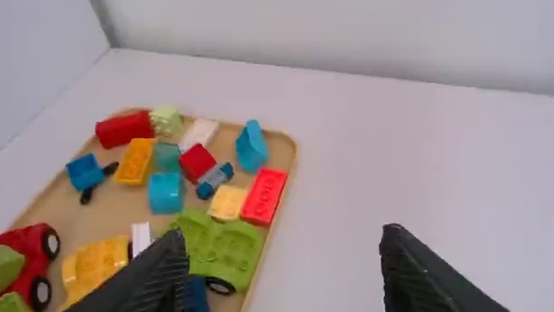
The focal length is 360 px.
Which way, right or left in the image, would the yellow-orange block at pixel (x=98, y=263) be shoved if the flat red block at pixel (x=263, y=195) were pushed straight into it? Left
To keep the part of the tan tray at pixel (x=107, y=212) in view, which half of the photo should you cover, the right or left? Right
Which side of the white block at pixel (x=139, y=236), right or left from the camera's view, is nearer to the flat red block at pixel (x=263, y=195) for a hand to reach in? Right
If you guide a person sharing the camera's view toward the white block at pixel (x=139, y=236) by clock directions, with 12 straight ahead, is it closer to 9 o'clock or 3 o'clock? 9 o'clock
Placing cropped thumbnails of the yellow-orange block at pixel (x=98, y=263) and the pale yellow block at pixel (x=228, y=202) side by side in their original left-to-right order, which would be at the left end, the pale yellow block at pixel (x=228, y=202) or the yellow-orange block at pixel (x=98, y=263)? The yellow-orange block
